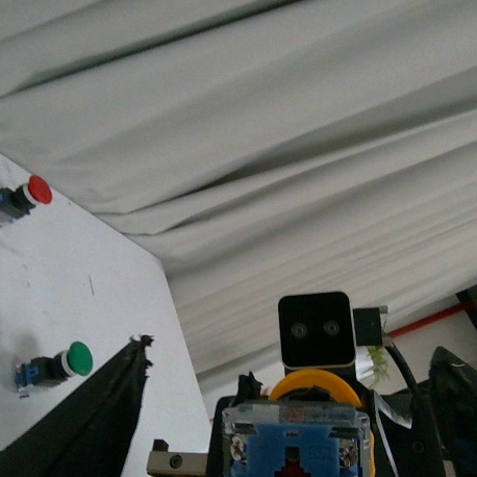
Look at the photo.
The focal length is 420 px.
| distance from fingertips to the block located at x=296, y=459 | 27 mm |
